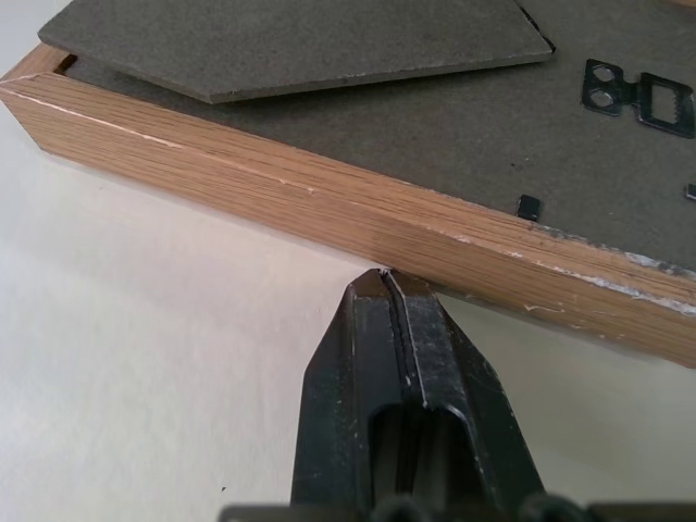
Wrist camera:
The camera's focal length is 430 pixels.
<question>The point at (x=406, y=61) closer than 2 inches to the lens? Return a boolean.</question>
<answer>False</answer>
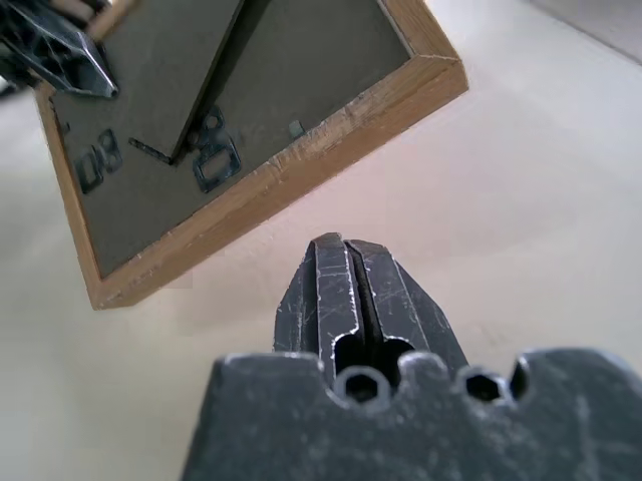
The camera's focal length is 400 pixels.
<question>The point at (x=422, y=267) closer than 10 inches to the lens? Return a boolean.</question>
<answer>True</answer>
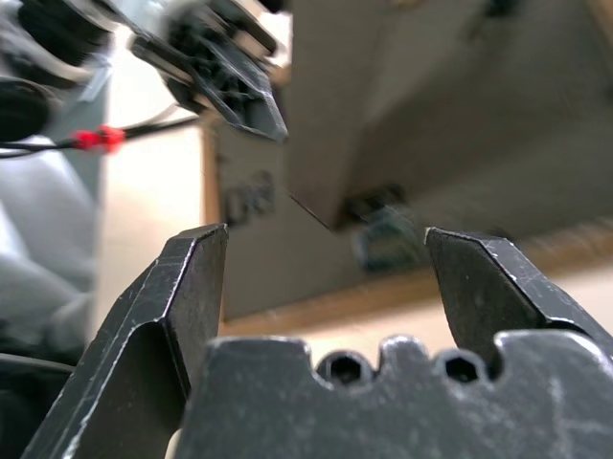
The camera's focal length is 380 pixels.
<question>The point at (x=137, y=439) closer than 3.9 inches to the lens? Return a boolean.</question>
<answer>True</answer>
